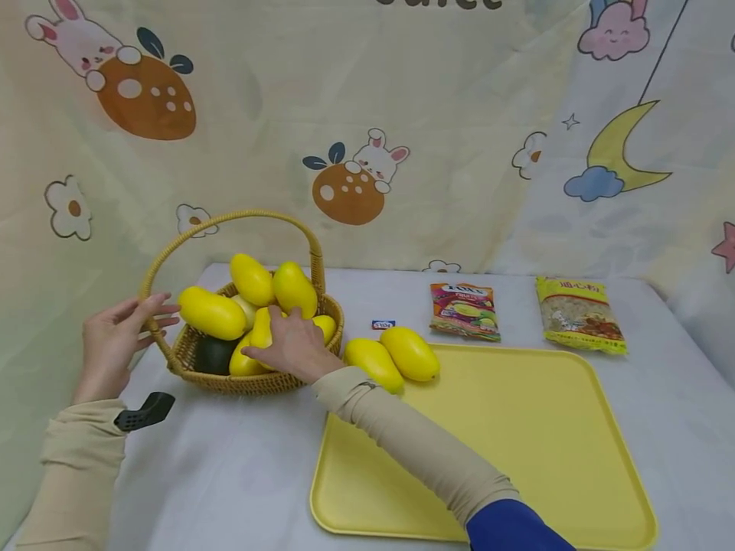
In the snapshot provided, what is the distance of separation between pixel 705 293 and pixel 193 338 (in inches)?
36.44

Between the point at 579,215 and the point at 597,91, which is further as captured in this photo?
the point at 579,215

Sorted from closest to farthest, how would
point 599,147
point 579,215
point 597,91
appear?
point 597,91, point 599,147, point 579,215

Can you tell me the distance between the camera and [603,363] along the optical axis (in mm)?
597

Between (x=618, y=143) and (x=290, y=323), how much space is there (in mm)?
618

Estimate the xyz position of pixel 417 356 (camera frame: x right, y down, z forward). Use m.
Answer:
(0.081, 0.144, 0.569)

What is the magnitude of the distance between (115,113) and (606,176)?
0.808 m

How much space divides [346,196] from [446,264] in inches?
11.04

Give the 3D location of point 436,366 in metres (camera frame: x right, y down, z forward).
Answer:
(0.110, 0.161, 0.563)

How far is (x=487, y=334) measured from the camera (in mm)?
635

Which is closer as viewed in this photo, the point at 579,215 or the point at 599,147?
the point at 599,147

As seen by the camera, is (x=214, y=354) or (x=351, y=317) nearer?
(x=214, y=354)

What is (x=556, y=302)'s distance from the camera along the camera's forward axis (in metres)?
0.664

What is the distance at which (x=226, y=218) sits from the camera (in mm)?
455

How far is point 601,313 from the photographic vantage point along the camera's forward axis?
24.78 inches

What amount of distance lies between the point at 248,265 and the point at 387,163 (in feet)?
0.996

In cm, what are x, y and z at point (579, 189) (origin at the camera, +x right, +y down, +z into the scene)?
(39.3, -17.9, 62.4)

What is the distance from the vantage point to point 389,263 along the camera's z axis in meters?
0.798

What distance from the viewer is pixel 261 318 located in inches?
21.42

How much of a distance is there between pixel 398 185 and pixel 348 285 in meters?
0.279

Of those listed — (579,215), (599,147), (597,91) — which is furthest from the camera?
(579,215)

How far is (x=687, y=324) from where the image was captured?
0.642 metres

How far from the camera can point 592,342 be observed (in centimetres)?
58.9
